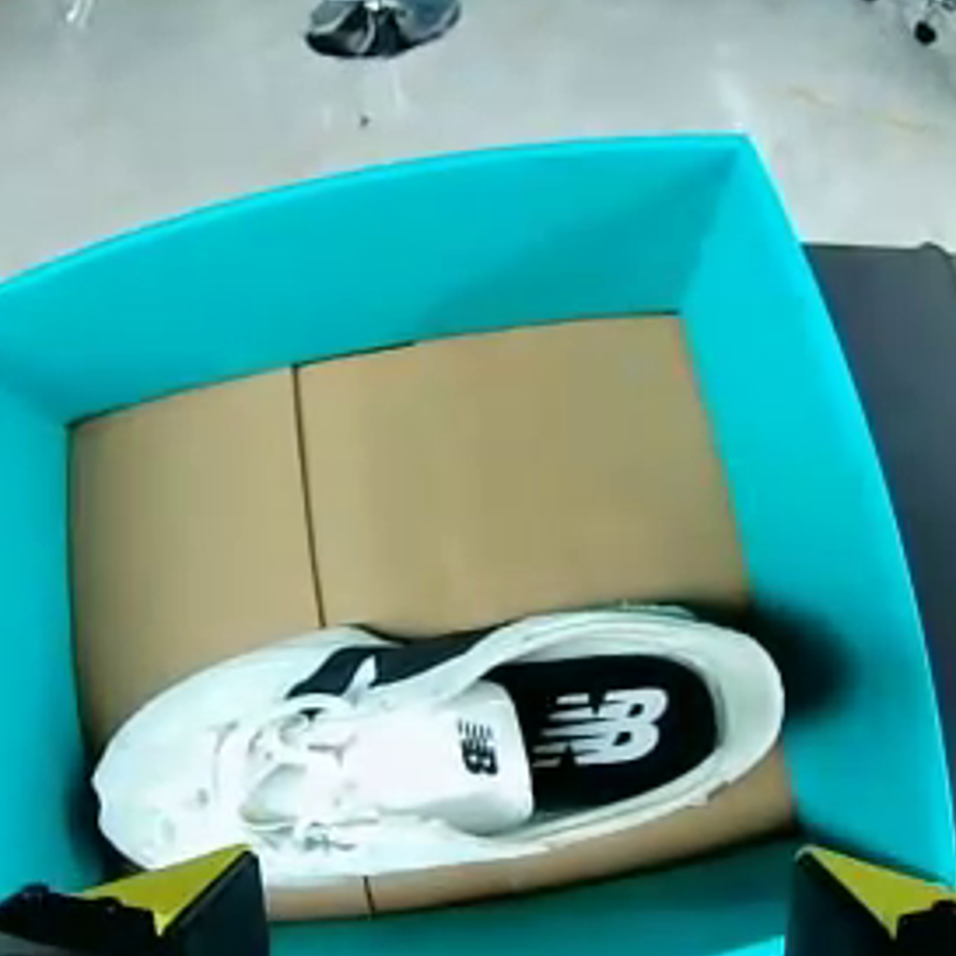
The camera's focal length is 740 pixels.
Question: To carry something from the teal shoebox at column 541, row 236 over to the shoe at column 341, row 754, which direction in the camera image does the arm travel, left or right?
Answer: Left

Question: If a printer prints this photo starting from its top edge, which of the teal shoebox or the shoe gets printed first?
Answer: The teal shoebox

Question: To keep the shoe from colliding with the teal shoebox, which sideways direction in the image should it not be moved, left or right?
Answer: Right

